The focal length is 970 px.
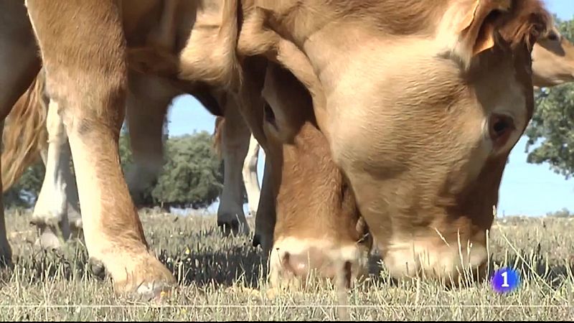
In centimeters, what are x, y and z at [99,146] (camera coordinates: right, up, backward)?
(-67, 5, -346)

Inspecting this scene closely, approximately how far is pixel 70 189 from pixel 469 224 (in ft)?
11.4

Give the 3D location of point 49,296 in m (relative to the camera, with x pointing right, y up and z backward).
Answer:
(-0.75, -0.43, -3.09)

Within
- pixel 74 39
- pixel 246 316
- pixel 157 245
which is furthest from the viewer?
pixel 157 245

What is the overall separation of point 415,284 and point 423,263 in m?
0.19

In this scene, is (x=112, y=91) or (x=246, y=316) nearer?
(x=246, y=316)

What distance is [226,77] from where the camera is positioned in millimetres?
3914

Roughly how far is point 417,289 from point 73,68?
4.72 feet

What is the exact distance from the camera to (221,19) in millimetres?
3938

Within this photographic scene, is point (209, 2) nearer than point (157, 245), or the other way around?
point (209, 2)

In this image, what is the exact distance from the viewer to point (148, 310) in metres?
2.72

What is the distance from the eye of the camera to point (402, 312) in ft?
8.87

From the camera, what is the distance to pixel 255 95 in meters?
4.31

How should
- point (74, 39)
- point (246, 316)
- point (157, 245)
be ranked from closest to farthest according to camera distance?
point (246, 316) < point (74, 39) < point (157, 245)

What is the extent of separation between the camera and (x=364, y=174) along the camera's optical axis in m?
3.73

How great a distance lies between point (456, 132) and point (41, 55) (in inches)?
62.1

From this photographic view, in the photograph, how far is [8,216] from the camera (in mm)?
11352

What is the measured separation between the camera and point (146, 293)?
3.16m

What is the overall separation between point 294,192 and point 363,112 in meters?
0.57

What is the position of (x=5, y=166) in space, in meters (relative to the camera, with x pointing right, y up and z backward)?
(-2.18, -0.04, -7.52)

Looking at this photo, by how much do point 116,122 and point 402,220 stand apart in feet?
3.78

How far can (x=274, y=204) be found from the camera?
4691 mm
